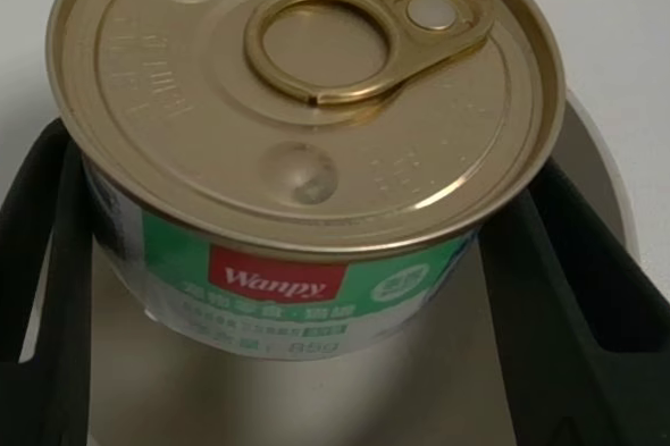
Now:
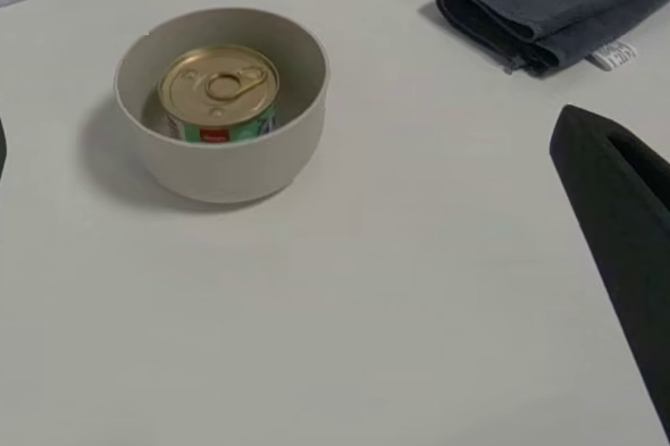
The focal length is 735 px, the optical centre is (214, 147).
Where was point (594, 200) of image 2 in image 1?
on the gripper
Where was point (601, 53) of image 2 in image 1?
out of view
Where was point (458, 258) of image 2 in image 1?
out of view
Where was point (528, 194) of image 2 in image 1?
out of view
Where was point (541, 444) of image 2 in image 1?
out of view
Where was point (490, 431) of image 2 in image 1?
out of view
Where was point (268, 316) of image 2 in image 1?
out of view
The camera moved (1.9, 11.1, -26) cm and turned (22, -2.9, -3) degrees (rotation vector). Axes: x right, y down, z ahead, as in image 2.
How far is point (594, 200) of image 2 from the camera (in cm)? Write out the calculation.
Match in image 1: it moves with the camera, so can't triangulate
Estimated depth ≈ 10.7 cm
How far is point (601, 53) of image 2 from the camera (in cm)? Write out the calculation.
Match in image 1: out of view, so can't triangulate
Estimated depth ≈ 45.7 cm
